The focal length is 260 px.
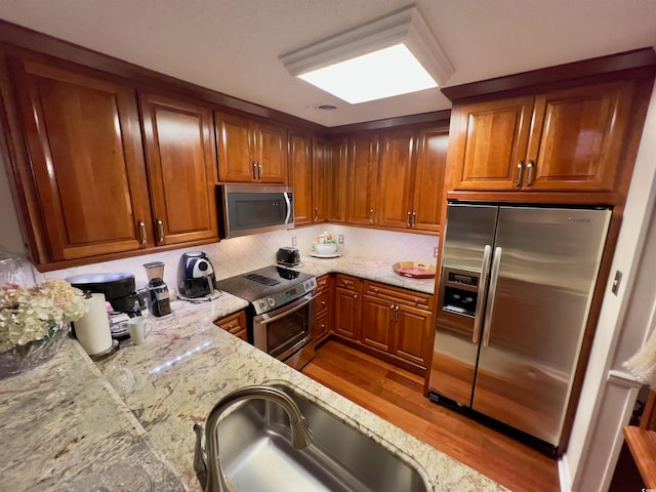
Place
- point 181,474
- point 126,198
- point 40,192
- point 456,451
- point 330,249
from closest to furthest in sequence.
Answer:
point 181,474, point 40,192, point 126,198, point 456,451, point 330,249

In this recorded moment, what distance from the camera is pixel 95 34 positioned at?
1.10 meters

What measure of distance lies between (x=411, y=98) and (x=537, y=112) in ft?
2.44

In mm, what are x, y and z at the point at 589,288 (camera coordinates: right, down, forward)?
(1446, 235, 1462)

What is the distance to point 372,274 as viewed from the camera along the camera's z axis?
2.57 meters

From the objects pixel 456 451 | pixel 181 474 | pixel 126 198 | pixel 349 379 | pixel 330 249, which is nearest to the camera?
pixel 181 474

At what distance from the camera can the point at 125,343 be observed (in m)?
1.35

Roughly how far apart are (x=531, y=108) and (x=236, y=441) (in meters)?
2.23

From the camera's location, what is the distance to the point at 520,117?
1.56 metres

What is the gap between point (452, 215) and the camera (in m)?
1.80

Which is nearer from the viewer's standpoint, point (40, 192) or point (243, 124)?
point (40, 192)

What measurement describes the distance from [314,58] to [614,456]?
242cm

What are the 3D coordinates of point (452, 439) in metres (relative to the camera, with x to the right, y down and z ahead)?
(0.86, 1.34, 1.83)

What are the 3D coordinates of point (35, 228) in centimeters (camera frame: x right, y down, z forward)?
(-133, -8, 121)

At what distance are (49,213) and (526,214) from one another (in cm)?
249

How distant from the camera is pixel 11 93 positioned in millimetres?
1103

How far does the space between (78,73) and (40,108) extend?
0.78 ft

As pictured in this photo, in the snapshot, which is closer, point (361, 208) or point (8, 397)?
point (8, 397)

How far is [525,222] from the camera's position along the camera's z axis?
157 cm

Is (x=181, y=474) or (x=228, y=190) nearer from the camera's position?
(x=181, y=474)

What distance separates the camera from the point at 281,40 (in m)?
1.14

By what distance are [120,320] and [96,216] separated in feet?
1.88

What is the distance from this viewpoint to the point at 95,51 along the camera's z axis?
1.23 m
